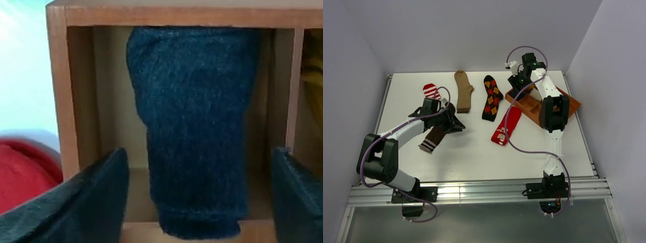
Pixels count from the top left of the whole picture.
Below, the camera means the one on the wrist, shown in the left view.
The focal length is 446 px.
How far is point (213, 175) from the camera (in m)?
0.16
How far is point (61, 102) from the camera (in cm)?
16.0
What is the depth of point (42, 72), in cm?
20.4
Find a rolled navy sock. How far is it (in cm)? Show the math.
Position in the image: (193, 118)
Edge pixels: (194, 27), (194, 239)
Span in the image = 239 - 27 = 212 px
Real span ≈ 7.8 cm
Distance from the camera = focal length * real span / span in the image = 446 * 7.8 / 212 = 16.4 cm
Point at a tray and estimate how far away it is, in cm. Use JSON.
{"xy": [295, 9], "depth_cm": 15.2}
